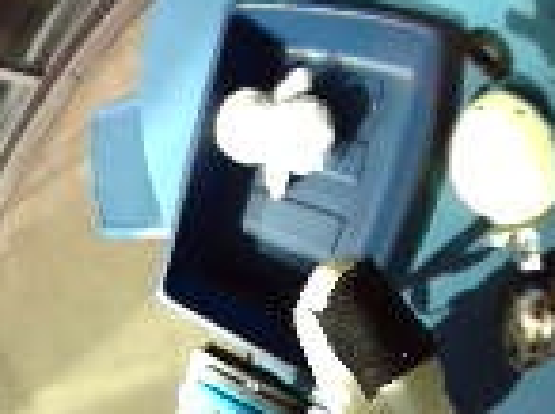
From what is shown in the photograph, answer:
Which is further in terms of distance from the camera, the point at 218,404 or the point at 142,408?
the point at 142,408

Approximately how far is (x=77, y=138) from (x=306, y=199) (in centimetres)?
169.8

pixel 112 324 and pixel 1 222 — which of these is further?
pixel 1 222

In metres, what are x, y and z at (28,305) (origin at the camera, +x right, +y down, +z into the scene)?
(-2.001, 0.783, 1.663)

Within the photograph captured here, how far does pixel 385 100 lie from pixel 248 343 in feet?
1.108

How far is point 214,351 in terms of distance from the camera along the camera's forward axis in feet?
1.672

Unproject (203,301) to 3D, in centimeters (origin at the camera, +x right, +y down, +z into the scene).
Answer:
(-9.4, 12.6, 36.2)

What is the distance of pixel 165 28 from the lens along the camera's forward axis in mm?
454

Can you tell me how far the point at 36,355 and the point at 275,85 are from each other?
9.067 ft

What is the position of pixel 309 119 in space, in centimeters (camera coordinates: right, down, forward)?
(3.7, -9.3, 31.7)

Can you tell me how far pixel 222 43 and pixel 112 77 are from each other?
1.487 meters

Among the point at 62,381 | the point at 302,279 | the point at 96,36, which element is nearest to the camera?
the point at 302,279

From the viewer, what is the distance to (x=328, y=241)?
1.252ft

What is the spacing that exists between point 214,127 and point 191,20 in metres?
0.245

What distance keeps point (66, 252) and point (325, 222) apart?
1.830 m

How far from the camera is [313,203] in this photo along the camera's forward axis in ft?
1.271

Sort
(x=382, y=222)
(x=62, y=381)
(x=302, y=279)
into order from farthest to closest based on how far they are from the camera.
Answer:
(x=62, y=381)
(x=302, y=279)
(x=382, y=222)

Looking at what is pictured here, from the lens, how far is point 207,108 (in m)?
0.325

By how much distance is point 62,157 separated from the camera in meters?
1.519

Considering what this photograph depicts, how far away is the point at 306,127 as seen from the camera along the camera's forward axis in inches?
12.56

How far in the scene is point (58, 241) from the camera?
153.7cm

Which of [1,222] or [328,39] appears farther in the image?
[1,222]

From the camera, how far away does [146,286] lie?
53.40 inches
